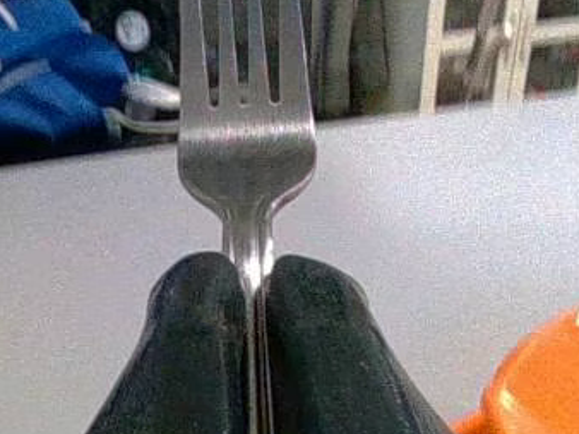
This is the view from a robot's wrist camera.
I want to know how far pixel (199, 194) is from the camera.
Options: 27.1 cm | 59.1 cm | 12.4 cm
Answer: 12.4 cm
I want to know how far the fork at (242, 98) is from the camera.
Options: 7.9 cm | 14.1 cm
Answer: 14.1 cm
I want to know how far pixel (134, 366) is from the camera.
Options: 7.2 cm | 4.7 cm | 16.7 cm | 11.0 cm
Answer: 7.2 cm
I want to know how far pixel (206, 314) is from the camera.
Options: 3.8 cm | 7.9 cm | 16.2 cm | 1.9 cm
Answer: 7.9 cm
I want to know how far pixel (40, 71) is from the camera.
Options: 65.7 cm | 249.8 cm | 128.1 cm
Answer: 65.7 cm
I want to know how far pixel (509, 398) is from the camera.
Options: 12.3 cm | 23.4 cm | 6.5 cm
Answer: 23.4 cm
